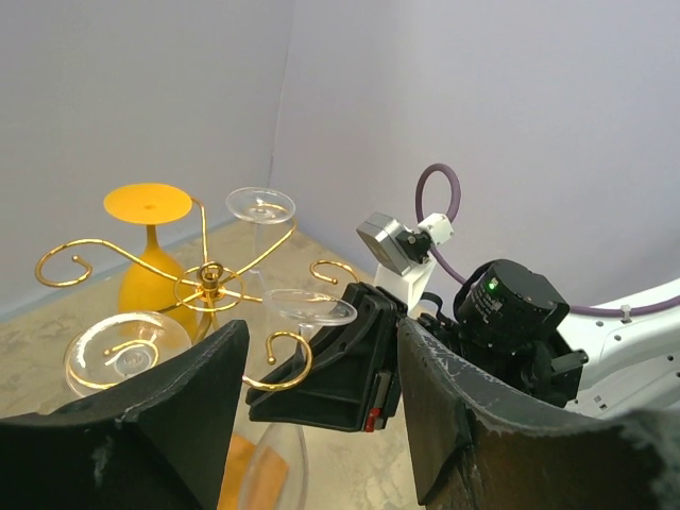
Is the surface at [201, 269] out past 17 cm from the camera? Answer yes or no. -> Yes
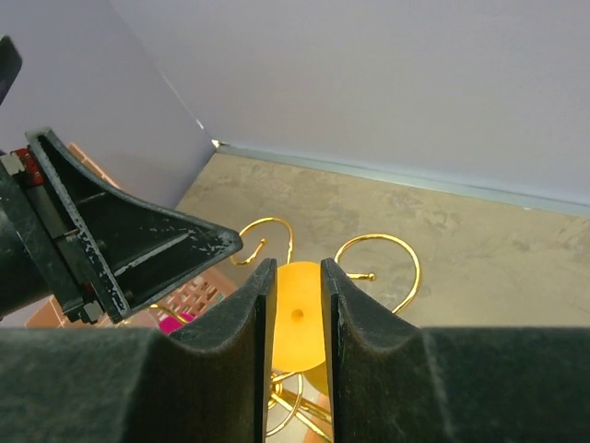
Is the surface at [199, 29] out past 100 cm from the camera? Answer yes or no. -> No
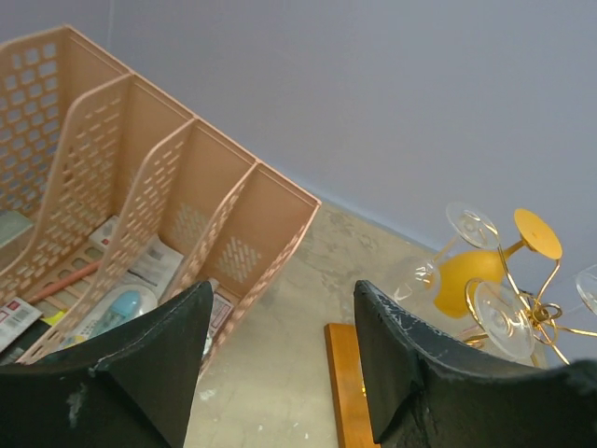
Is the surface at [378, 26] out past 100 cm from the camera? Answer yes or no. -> No
